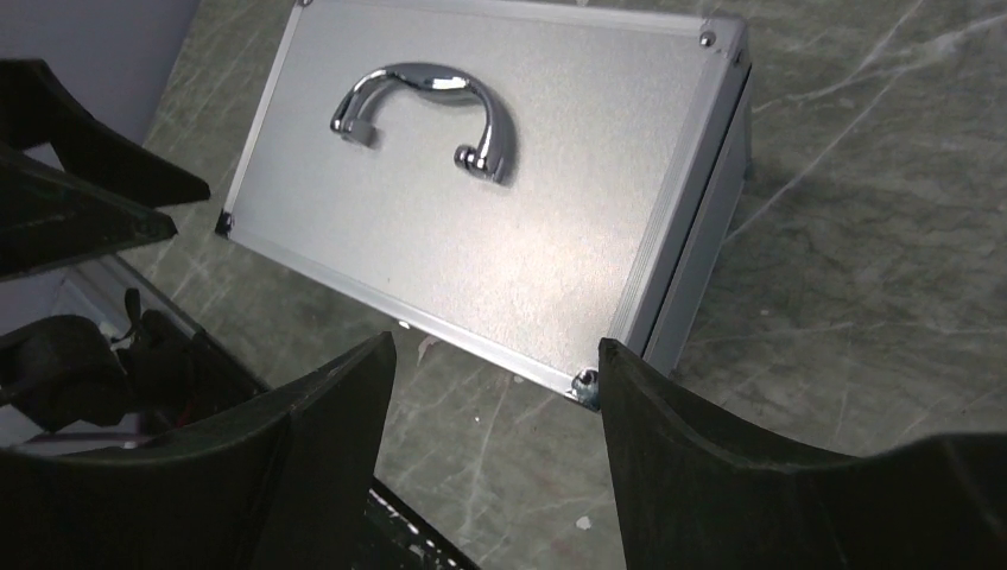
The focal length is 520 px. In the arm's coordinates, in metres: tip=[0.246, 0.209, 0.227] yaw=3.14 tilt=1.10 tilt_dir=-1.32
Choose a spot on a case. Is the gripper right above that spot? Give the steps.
Case: at (546, 254)
Going straight down, the gripper lands at: (563, 353)
Offset right in the picture ~ -0.006 m
Offset up in the picture ~ 0.040 m
Picture right, in the arm's axes = (cos(yaw), sin(yaw)) = (cos(3.14), sin(3.14)) = (-1.000, 0.002)
Picture up, in the arm's axes = (-sin(yaw), cos(yaw)) = (-0.002, -1.000)
Move = offset right * picture right + offset up * picture up = -0.006 * (-1.000, 0.002) + 0.040 * (-0.002, -1.000) = (0.006, -0.040) m
New position = tip + move = (0.246, 0.209) + (0.006, -0.040) = (0.252, 0.169) m
Length of the move = sqrt(0.006**2 + (-0.040)**2) = 0.040 m
Lined up (within 0.02 m)? 0.040 >= 0.02, so no
